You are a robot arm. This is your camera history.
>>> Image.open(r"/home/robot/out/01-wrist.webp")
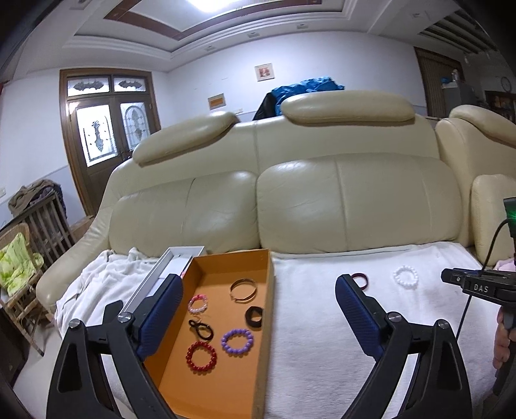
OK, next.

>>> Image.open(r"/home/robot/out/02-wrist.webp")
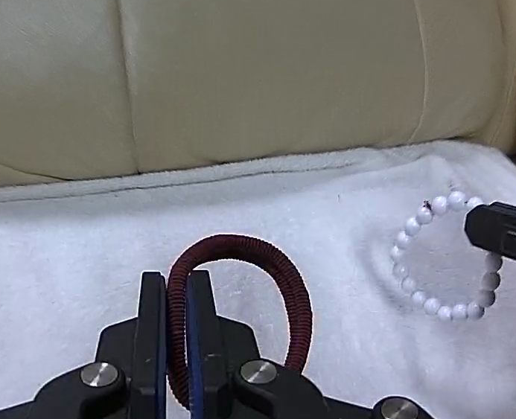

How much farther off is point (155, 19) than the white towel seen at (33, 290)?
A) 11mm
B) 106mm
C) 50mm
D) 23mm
C
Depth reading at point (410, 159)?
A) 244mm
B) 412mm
B
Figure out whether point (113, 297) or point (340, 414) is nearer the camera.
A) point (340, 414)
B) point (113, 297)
A
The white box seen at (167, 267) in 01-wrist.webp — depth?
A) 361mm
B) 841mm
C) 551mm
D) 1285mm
C
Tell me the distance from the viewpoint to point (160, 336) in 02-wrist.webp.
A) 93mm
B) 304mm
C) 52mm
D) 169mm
A
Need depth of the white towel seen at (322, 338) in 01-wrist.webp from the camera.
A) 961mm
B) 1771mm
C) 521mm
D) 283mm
D
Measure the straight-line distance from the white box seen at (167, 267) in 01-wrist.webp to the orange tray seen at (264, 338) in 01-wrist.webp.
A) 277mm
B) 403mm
B
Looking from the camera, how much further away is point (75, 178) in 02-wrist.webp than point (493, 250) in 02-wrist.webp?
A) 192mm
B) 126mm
B
